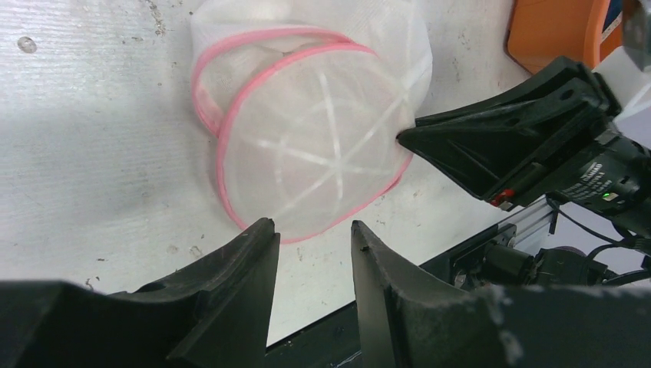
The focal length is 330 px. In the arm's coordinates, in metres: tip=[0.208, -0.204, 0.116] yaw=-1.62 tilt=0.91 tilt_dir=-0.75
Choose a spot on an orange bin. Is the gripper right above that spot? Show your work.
Orange bin: at (556, 26)
Spot straight below the gripper: (228, 188)
Error right in the picture ≈ 0.364 m
Error up in the picture ≈ 0.142 m
Picture right, in the arm's axes = (cos(yaw), sin(yaw)) = (cos(-1.62), sin(-1.62)) = (-0.049, -0.999)
Picture up, in the arm's axes = (-sin(yaw), cos(yaw)) = (0.999, -0.049)
Move = error right × picture right + error up × picture up = 0.364 × (-0.049, -0.999) + 0.142 × (0.999, -0.049) = (0.124, -0.371) m
Target = tip + move = (0.208, -0.204) + (0.124, -0.371) = (0.332, -0.575) m
Distance to move = √(0.124² + (-0.371)²) = 0.391 m
Lined up (within 0.02 m)? 0.391 ≥ 0.02, so no
